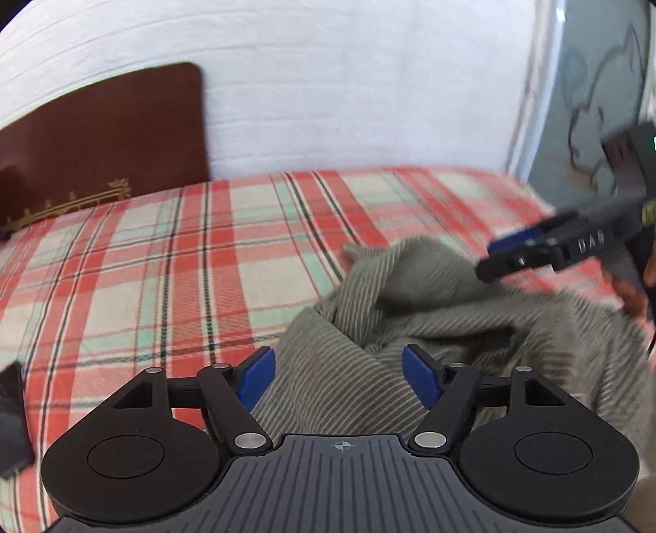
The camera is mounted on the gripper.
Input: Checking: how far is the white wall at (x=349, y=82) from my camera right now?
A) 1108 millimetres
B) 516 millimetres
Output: B
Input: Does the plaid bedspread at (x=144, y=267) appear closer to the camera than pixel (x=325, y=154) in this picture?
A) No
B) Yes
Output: B
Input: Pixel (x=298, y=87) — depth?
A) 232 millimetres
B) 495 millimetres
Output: B
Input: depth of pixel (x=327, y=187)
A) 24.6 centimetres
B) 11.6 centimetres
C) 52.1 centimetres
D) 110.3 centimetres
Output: C
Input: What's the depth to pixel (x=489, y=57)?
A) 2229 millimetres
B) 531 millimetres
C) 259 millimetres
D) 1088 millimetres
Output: B
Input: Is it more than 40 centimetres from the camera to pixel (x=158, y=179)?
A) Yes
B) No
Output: A
